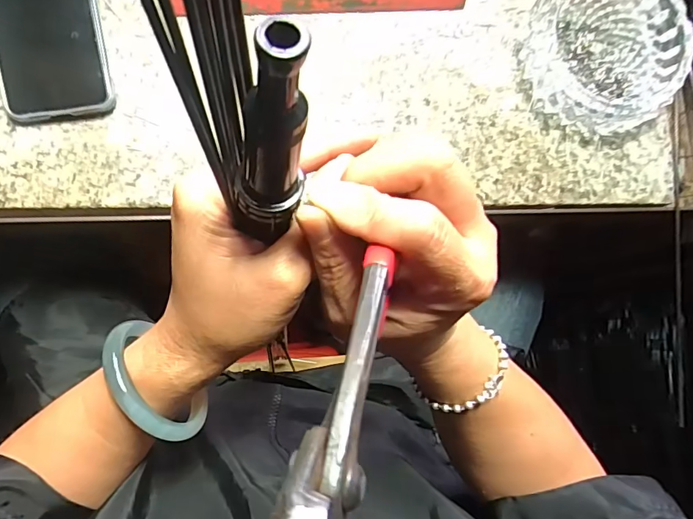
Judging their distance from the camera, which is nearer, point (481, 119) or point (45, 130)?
point (45, 130)

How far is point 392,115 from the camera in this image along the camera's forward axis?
379 millimetres

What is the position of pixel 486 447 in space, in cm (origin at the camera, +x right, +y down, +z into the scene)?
(8.2, 11.3, 27.9)

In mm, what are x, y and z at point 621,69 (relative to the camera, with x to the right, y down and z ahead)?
(210, -145, 416)

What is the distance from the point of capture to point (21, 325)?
1.346ft

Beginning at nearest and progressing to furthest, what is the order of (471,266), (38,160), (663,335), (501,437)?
1. (471,266)
2. (501,437)
3. (38,160)
4. (663,335)

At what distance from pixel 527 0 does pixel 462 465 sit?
1.199 ft

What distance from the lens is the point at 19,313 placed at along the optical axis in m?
0.410

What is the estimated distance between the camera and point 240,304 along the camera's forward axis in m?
0.179

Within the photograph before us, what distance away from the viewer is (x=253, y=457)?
0.297 metres

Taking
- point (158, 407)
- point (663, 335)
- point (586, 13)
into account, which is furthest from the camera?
point (663, 335)

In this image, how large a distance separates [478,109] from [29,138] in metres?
0.338

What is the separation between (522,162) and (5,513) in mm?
418

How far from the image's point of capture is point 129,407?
19.9 centimetres

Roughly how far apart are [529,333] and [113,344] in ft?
1.517

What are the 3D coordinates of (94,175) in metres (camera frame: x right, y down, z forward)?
(-0.182, -0.060, 0.318)

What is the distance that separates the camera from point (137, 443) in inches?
8.33

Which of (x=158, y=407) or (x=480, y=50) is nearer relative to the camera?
(x=158, y=407)

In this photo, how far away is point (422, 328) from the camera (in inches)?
7.53

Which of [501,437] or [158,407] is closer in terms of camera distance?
[158,407]

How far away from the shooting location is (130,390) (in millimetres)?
202

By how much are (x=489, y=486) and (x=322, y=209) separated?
0.742 feet

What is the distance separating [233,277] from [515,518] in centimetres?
23.9
